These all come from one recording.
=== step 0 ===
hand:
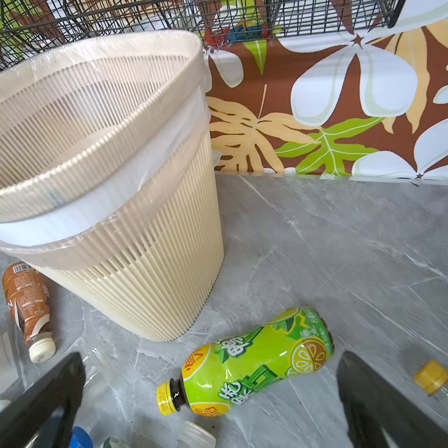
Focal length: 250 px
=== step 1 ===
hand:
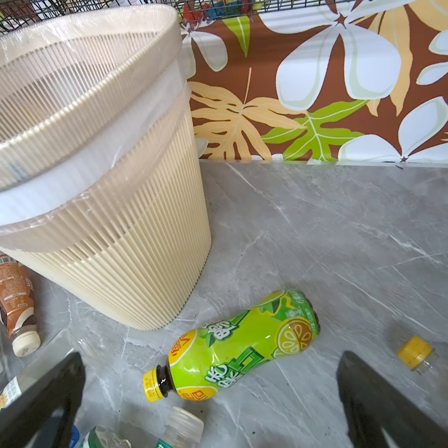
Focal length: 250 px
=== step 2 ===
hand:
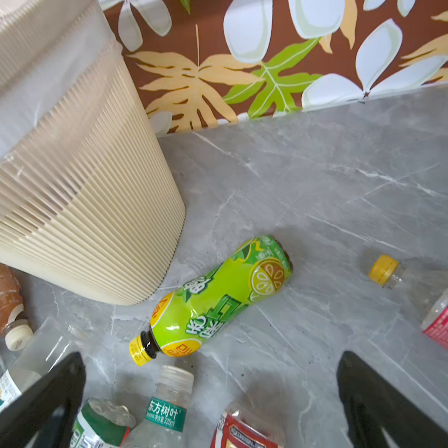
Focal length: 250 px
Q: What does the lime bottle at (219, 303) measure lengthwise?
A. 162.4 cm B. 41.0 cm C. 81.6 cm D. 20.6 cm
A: D
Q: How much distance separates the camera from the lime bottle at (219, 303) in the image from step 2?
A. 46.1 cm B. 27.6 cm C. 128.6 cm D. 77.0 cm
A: B
